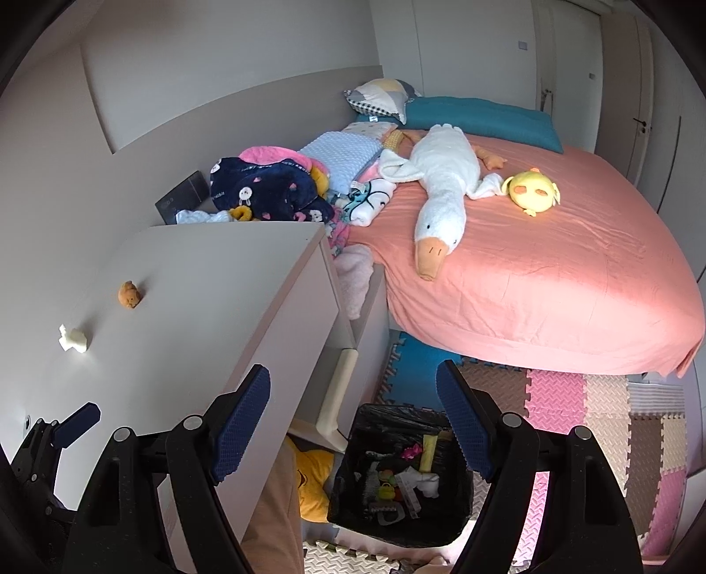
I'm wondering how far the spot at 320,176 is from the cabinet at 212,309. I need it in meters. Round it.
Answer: Roughly 0.52 m.
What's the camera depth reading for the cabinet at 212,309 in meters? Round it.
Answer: Roughly 0.28 m.
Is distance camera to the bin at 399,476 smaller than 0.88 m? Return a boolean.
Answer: True
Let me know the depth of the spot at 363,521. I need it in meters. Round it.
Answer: Roughly 0.55 m.
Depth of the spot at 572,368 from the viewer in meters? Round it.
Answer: Roughly 0.75 m.
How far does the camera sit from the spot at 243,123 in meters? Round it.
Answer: Roughly 0.71 m.
